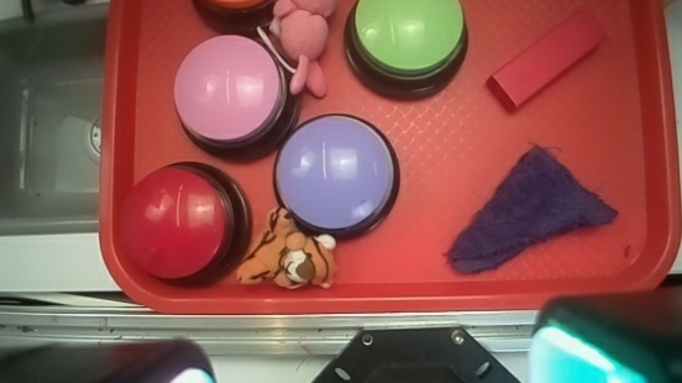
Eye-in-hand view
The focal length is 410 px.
Can you estimate how wide the block at <544, 61> actually is?
A) 18.8 cm
B) 2.9 cm
C) 10.1 cm
D) 5.4 cm
B
Estimate the camera's range to the block at <544, 61>.
A) 40.8 cm
B) 28.2 cm
B
